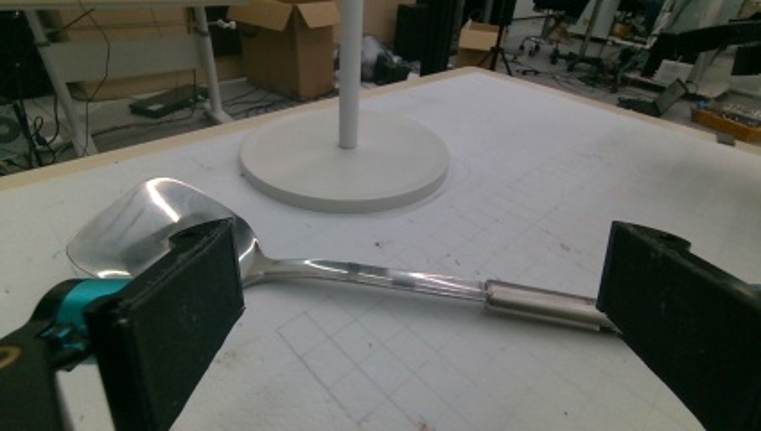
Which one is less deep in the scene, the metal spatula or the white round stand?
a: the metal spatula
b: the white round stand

a

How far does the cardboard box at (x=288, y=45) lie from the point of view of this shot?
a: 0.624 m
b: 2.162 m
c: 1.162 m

b

